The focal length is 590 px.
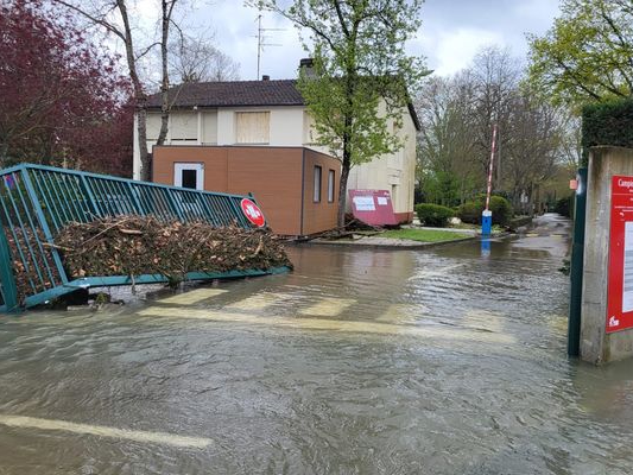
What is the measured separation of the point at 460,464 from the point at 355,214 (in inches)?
867

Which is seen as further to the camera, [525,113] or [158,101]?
[525,113]

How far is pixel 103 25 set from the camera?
1977cm

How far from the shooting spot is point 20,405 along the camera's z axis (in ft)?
13.4

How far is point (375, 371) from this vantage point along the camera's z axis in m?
4.98

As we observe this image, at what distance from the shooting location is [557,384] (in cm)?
478

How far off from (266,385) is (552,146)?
46051mm

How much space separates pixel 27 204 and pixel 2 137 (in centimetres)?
626

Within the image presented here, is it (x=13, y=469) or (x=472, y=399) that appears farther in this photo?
(x=472, y=399)

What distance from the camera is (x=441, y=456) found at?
11.2 ft

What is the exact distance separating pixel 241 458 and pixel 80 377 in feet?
6.58

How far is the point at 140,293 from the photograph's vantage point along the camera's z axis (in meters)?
8.61

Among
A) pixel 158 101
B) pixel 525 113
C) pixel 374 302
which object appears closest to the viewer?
pixel 374 302

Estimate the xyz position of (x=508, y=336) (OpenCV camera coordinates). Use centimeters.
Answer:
(210, 108, 638)

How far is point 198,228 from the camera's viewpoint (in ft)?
31.0

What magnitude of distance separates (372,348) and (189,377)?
1.85m

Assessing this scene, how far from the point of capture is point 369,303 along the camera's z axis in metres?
8.28

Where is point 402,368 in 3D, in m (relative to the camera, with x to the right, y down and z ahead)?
(0.74, 1.14, 5.07)

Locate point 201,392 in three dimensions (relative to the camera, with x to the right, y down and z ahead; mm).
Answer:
(-868, 1168, 4409)

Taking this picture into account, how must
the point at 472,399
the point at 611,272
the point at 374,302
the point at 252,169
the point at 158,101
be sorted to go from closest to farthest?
the point at 472,399 → the point at 611,272 → the point at 374,302 → the point at 252,169 → the point at 158,101

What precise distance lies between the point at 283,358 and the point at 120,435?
1.95 meters

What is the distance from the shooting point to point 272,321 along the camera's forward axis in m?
6.91

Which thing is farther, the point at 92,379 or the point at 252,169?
the point at 252,169
